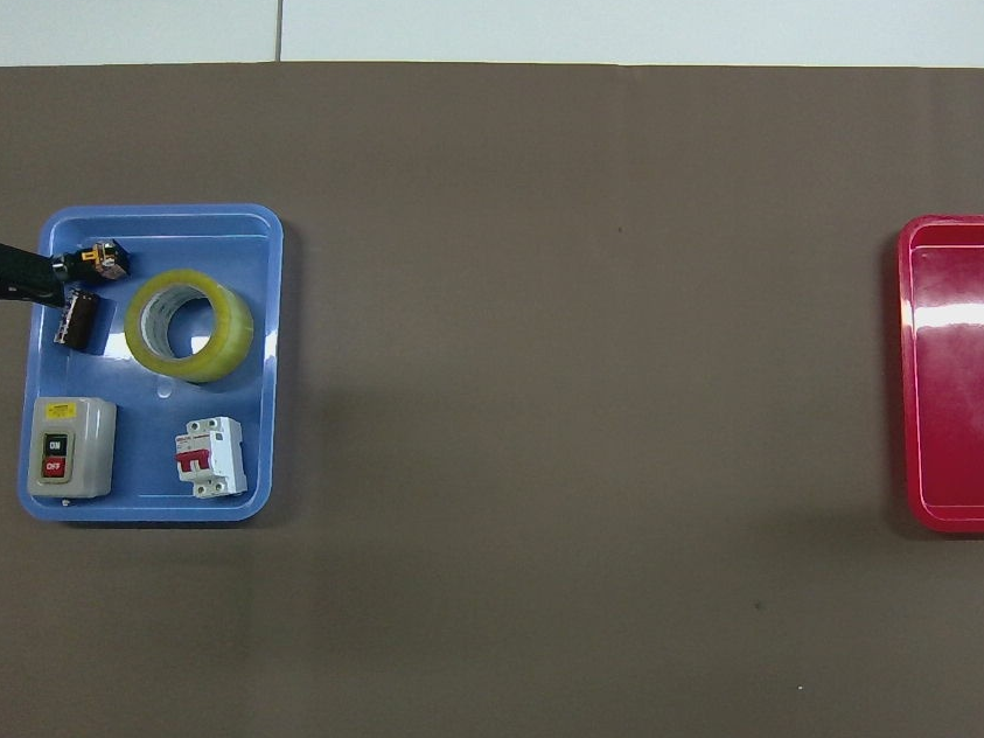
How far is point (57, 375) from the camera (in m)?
0.849
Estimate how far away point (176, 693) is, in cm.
81.4
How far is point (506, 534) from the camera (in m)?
0.844
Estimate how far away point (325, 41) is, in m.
0.906
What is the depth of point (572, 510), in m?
0.844
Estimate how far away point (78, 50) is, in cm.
91.0
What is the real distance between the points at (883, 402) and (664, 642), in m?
0.343
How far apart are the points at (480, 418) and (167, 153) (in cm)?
46.0
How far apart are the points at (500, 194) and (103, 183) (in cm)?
43.9
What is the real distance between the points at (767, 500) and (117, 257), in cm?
74.0
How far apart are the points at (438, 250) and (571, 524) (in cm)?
33.2
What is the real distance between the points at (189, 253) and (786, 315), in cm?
65.7
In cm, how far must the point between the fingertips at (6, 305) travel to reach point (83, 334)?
20.6
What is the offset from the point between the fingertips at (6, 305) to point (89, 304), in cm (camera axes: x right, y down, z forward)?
-6.2, -2.6, 19.9
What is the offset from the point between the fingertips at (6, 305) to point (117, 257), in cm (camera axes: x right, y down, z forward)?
-3.6, -7.6, 20.4
